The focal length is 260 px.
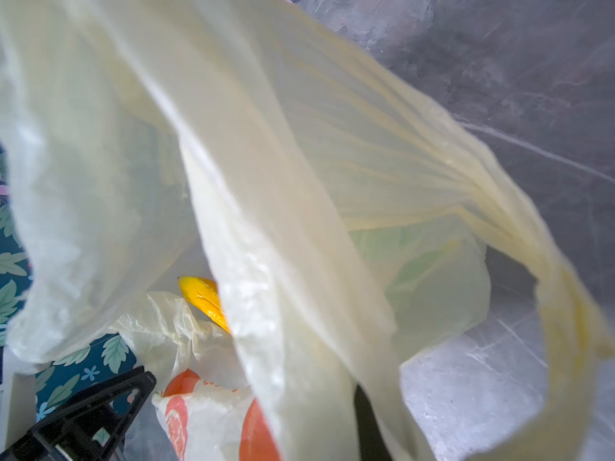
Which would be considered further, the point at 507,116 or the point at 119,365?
the point at 119,365

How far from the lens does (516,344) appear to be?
0.142 metres

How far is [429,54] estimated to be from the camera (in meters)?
0.207

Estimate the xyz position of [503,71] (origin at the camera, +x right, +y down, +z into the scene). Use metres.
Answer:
(0.138, -0.105, 0.164)

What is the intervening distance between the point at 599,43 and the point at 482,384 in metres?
0.205

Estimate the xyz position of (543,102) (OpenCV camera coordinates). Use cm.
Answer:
(15.0, -7.6, 14.5)

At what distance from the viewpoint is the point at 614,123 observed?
121 mm

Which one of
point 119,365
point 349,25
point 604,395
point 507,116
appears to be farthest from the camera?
point 119,365

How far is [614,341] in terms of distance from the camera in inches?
4.36

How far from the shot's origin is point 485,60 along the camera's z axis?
0.173 metres

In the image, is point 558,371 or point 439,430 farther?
point 439,430

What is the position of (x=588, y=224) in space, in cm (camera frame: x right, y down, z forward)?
(15.5, -0.3, 12.4)

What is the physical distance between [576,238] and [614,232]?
1.5 centimetres

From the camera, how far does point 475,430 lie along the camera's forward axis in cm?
15.2

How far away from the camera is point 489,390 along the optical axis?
150 mm

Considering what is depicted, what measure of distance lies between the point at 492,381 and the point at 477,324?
3.1cm

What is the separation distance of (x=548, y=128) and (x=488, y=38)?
0.083 m

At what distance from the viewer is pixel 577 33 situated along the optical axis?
13.6 centimetres

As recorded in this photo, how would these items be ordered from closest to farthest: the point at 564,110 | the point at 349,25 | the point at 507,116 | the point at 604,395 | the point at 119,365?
the point at 604,395, the point at 564,110, the point at 507,116, the point at 349,25, the point at 119,365

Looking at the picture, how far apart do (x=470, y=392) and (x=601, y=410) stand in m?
0.061

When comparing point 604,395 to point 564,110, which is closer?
point 604,395

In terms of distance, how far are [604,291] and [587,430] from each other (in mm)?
66

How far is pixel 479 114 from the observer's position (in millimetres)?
172
